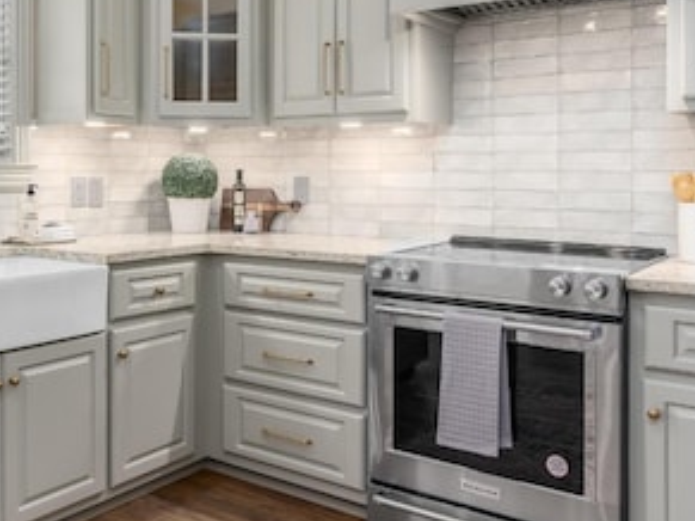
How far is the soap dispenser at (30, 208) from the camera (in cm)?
334.0
